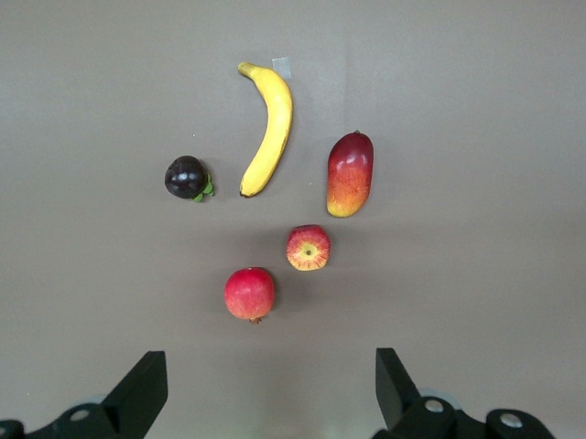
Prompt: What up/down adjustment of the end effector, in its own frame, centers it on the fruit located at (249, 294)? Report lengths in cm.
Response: The up/down move of the end effector in its own frame that lines it up with the fruit located at (249, 294) is 7.1 centimetres down.

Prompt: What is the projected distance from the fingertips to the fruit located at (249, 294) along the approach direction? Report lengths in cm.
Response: About 34.6 centimetres, forward only.

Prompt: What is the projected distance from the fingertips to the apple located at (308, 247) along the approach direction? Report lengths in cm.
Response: About 34.2 centimetres, forward only.

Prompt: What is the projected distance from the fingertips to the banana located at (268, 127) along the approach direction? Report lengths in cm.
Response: About 35.2 centimetres, forward only.

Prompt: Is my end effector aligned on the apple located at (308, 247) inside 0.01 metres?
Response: no

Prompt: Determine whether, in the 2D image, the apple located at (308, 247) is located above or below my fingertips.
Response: In the 2D image, the apple located at (308, 247) is above the fingertips.

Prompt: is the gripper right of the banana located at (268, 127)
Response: yes

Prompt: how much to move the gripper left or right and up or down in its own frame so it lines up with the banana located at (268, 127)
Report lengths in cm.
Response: You'd move 2.9 centimetres to the left and 16.7 centimetres up.

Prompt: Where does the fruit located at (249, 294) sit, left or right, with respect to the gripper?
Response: That's left.

